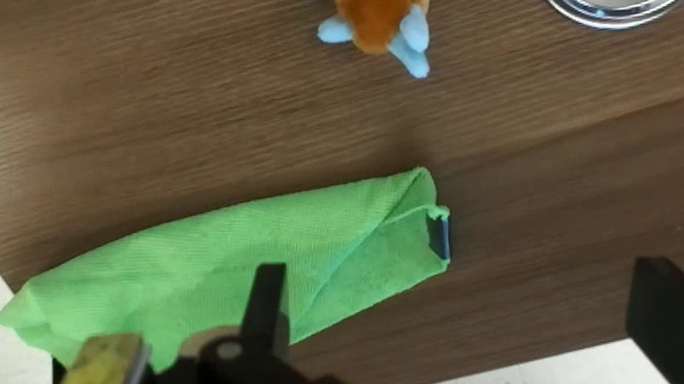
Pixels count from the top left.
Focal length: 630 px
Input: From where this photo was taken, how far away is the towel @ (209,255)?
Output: around 35.7 cm
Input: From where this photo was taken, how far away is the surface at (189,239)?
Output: around 35.1 cm
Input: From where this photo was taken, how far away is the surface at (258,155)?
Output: around 34.0 cm
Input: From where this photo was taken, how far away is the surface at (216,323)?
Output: around 37.9 cm
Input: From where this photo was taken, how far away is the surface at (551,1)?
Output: around 29.6 cm
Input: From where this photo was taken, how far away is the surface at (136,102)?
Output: around 32.4 cm
